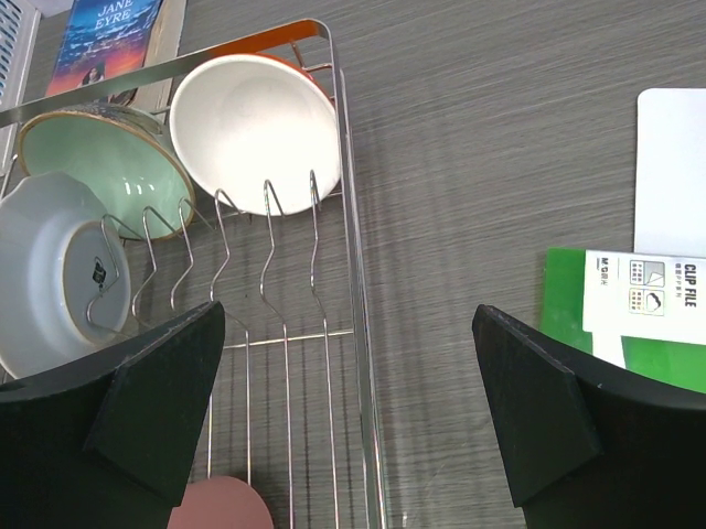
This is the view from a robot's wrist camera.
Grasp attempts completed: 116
How far from the camera would you say pixel (x=456, y=77) is? Report lengths in metres. Roughly is fine. Tell me briefly.

0.37 m.

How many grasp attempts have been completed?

A total of 116 grasp attempts have been completed.

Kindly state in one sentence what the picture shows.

The picture shows a gripper's view of a wire dish rack with bowls on a grey surface, alongside a book and some stationery.

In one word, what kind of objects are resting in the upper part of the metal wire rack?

Bowls

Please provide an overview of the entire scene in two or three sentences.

A metal wire rack holding several bowls stands on a grey, wood-grained surface, with a book behind it. To the right lie a green item with a label reading "CLIP FILE" and a plain white flat object. Two dark gripper fingers extend into view from the lower corners.

